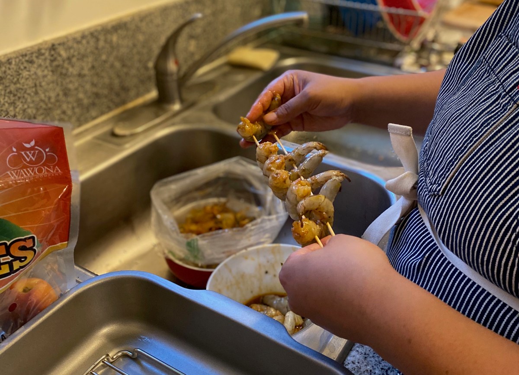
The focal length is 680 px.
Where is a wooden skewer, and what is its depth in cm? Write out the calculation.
Position in the image: (312, 193)
Edge pixels: (274, 132), (321, 247)
Apparent size = √((321 − 274)² + (247 − 132)²) = 124 px
Physical size ≈ 16.0 cm
Distance = focal length × physical size ÷ apparent size = 680 × 16.0 ÷ 124 = 87.7 cm
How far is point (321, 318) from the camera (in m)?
0.71
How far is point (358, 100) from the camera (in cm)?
92.8
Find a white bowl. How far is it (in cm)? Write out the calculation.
Position in the image: (251, 273)
Edge pixels: (208, 289), (299, 247)
Apparent size = √((299 − 208)² + (289 − 247)²) = 100 px
Physical size ≈ 14.4 cm
Distance = focal length × physical size ÷ apparent size = 680 × 14.4 ÷ 100 = 97.9 cm
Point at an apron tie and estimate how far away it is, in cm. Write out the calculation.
Position in the image: (397, 184)
Edge pixels: (378, 244), (411, 127)
Apparent size = √((411 − 378)² + (244 − 127)²) = 122 px
Physical size ≈ 14.3 cm
Distance = focal length × physical size ÷ apparent size = 680 × 14.3 ÷ 122 = 79.7 cm
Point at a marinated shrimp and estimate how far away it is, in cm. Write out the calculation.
Position in the image: (309, 187)
Edge pixels: (285, 204), (340, 171)
Apparent size = √((340 − 285)² + (204 − 171)²) = 64 px
Physical size ≈ 7.4 cm
Distance = focal length × physical size ÷ apparent size = 680 × 7.4 ÷ 64 = 78.6 cm
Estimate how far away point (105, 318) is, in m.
0.82
